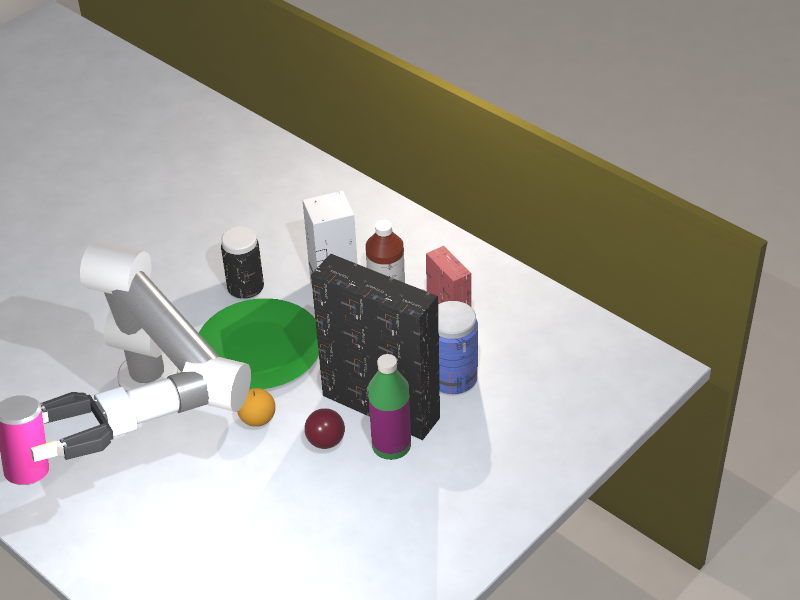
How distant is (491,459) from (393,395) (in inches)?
8.47

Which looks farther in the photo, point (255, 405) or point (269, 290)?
point (269, 290)

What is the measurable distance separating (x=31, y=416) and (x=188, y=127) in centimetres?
110.1

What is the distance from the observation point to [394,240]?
2573mm

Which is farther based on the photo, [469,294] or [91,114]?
[91,114]

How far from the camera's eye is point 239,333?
8.500ft

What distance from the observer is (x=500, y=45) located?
439.8 cm

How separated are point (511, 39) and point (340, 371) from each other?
2252 millimetres

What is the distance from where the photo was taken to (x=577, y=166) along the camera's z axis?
258.6 cm

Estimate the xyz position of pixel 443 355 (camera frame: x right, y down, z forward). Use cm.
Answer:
(7.2, 9.2, 240.6)

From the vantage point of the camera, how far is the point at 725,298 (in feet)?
8.23

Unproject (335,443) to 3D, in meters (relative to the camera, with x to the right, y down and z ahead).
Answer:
(-0.105, 0.234, 2.368)

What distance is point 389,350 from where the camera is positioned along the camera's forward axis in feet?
7.54

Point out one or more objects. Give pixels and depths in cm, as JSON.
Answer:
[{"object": "plate", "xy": [265, 339], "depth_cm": 257.8}, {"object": "can", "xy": [21, 440], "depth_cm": 208.5}]

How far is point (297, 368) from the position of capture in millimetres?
2513

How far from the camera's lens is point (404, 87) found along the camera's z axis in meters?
2.81

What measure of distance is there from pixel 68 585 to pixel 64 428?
323mm

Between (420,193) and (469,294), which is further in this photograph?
(420,193)
